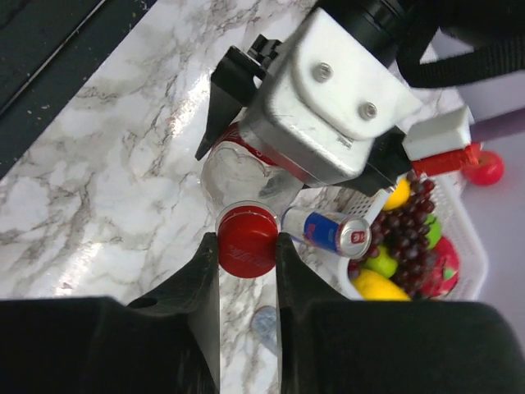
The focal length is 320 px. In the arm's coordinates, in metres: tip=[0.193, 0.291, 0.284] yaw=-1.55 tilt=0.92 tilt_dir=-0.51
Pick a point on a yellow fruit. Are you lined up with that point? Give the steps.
Yellow fruit: at (402, 194)
Going straight down, the gripper lands at: (251, 241)
Offset right in the picture ≈ 0.398 m
Offset up in the picture ≈ -0.019 m (as if seen from straight overhead; perspective puts the point's pixel above the landing spot)
Picture right, in the arm's axes = (cos(yaw), sin(yaw)) = (cos(-1.55), sin(-1.55)) = (0.021, -1.000)
Picture up, in the arm's axes = (-sin(yaw), cos(yaw)) = (1.000, 0.021)
Move = offset right × picture right + offset up × picture up = 0.398 × (0.021, -1.000) + (-0.019) × (1.000, 0.021) = (-0.011, -0.398) m
Goal = tip + move = (0.193, 0.291) + (-0.011, -0.398) = (0.182, -0.107) m
Length of the move = √((-0.011)² + (-0.398)²) = 0.398 m
Lined up (within 0.02 m)? 0.398 ≥ 0.02, so no
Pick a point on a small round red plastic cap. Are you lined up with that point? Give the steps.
Small round red plastic cap: at (248, 229)
Going straight down, the gripper lands at: (251, 241)
Offset right in the picture ≈ -0.006 m
Offset up in the picture ≈ 0.008 m
Picture right, in the arm's axes = (cos(yaw), sin(yaw)) = (cos(-1.55), sin(-1.55)) = (0.021, -1.000)
Picture up, in the arm's axes = (-sin(yaw), cos(yaw)) = (1.000, 0.021)
Move = offset right × picture right + offset up × picture up = -0.006 × (0.021, -1.000) + 0.008 × (1.000, 0.021) = (0.008, 0.006) m
Goal = tip + move = (0.193, 0.291) + (0.008, 0.006) = (0.201, 0.297) m
Length of the move = √(0.008² + 0.006²) = 0.010 m
Lined up (within 0.02 m)? 0.010 < 0.02, so yes
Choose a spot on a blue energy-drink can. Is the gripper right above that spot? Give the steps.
Blue energy-drink can: at (343, 234)
Going straight down, the gripper lands at: (251, 241)
Offset right in the picture ≈ 0.206 m
Offset up in the picture ≈ -0.049 m (as if seen from straight overhead; perspective puts the point's pixel above the landing spot)
Picture right, in the arm's axes = (cos(yaw), sin(yaw)) = (cos(-1.55), sin(-1.55)) = (0.021, -1.000)
Picture up, in the arm's axes = (-sin(yaw), cos(yaw)) = (1.000, 0.021)
Move = offset right × picture right + offset up × picture up = 0.206 × (0.021, -1.000) + (-0.049) × (1.000, 0.021) = (-0.045, -0.207) m
Goal = tip + move = (0.193, 0.291) + (-0.045, -0.207) = (0.148, 0.084) m
Length of the move = √((-0.045)² + (-0.207)²) = 0.212 m
Lined up (within 0.02 m)? 0.212 ≥ 0.02, so no
